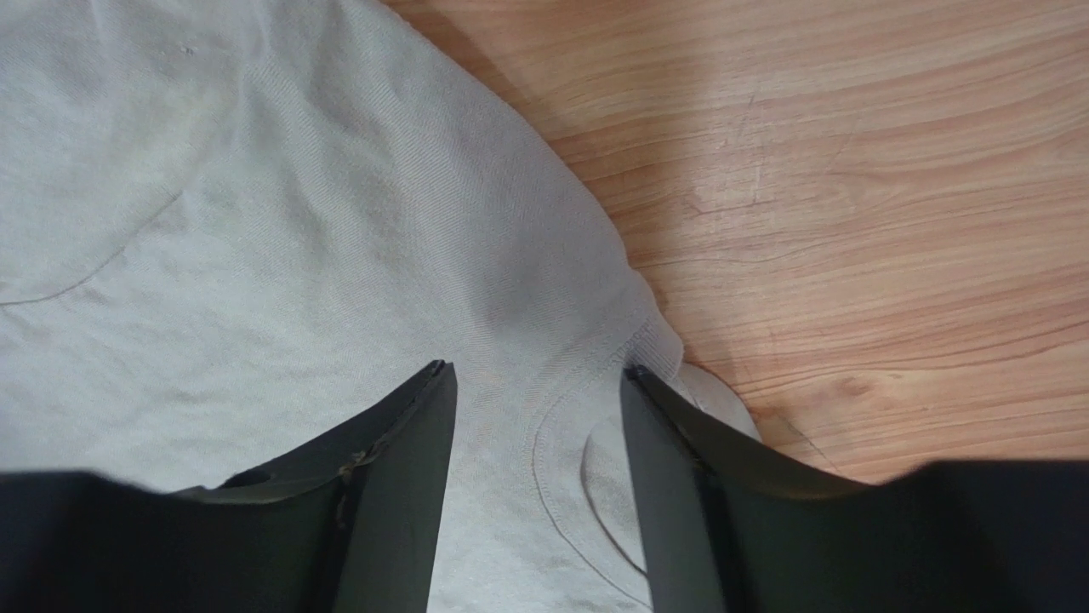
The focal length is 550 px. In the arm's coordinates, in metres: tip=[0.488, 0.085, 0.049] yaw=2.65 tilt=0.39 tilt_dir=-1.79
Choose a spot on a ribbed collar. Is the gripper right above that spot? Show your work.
Ribbed collar: at (656, 347)
Spot straight below the gripper: (545, 320)
Offset right in the picture ~ 0.035 m
Offset up in the picture ~ -0.006 m
Picture right, in the arm's axes = (cos(yaw), sin(yaw)) = (cos(2.65), sin(2.65)) = (-0.882, 0.472)
Picture up, in the arm's axes = (-sin(yaw), cos(yaw)) = (-0.472, -0.882)
Move = offset right * picture right + offset up * picture up = 0.035 * (-0.882, 0.472) + (-0.006) * (-0.472, -0.882) = (-0.028, 0.022) m
Target = tip + move = (0.488, 0.085) + (-0.028, 0.022) = (0.460, 0.107) m
Length of the move = sqrt((-0.028)**2 + 0.022**2) = 0.036 m
Lined up (within 0.02 m)? 0.036 >= 0.02, so no
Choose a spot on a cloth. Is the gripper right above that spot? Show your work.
Cloth: at (255, 191)
Spot straight below the gripper: (545, 320)
Offset right in the picture ~ -0.085 m
Offset up in the picture ~ 0.041 m
Picture right, in the arm's axes = (cos(yaw), sin(yaw)) = (cos(2.65), sin(2.65)) = (-0.882, 0.472)
Picture up, in the arm's axes = (-sin(yaw), cos(yaw)) = (-0.472, -0.882)
Move = offset right * picture right + offset up * picture up = -0.085 * (-0.882, 0.472) + 0.041 * (-0.472, -0.882) = (0.056, -0.076) m
Target = tip + move = (0.488, 0.085) + (0.056, -0.076) = (0.544, 0.009) m
Length of the move = sqrt(0.056**2 + (-0.076)**2) = 0.094 m
Lined up (within 0.02 m)? 0.094 >= 0.02, so no
